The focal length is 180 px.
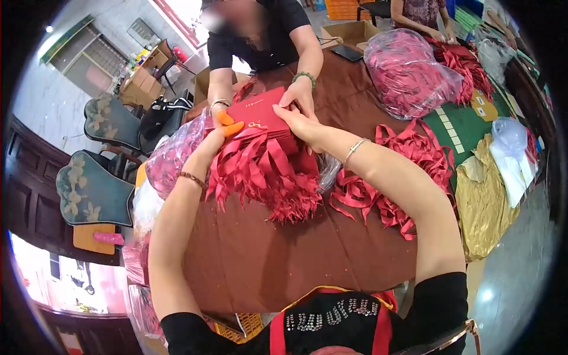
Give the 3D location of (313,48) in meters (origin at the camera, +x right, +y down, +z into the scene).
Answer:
(0.089, -0.404, 0.448)

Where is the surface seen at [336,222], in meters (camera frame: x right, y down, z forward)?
(0.140, 0.113, 0.465)

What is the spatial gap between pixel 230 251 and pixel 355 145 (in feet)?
1.593

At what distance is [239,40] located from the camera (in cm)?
52.5

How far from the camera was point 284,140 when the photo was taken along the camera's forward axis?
0.991ft

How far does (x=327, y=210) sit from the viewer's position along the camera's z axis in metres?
0.483

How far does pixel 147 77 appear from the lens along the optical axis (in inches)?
86.59

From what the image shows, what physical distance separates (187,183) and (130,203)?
1.194 m

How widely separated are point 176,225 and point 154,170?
50.1 centimetres

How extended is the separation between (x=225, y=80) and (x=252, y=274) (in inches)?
25.68

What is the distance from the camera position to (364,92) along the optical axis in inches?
22.03

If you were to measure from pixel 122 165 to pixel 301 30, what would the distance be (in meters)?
2.619

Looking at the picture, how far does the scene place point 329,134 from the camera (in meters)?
0.266

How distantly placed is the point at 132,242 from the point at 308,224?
2.669 ft

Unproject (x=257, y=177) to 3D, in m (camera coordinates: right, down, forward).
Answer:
(-0.048, -0.004, 0.322)

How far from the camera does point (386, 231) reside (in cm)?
40.8

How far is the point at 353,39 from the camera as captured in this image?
1.080 m

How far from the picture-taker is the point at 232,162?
0.307 m
